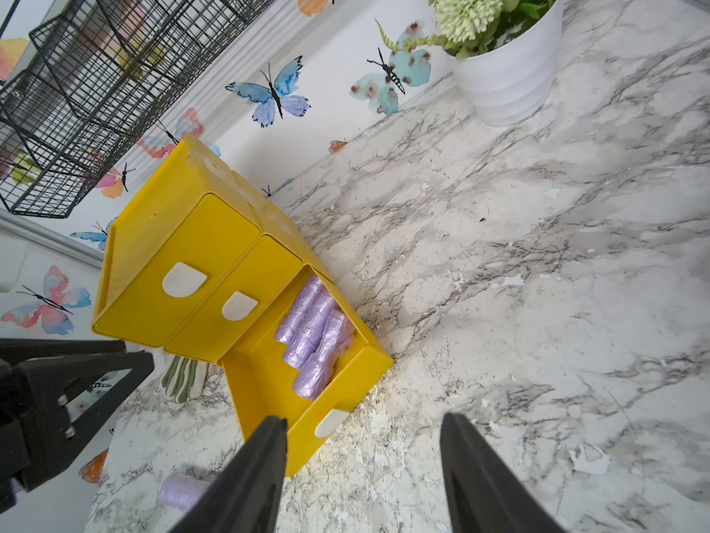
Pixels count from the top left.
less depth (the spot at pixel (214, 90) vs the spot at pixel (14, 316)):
spot at pixel (214, 90)
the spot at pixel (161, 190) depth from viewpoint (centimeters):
38.2
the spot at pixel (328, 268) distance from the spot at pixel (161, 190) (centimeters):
24.8
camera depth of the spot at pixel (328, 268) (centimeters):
48.5
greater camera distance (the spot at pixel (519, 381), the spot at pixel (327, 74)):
spot at pixel (327, 74)
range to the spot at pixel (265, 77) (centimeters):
50.9
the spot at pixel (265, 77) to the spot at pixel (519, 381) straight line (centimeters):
55.6
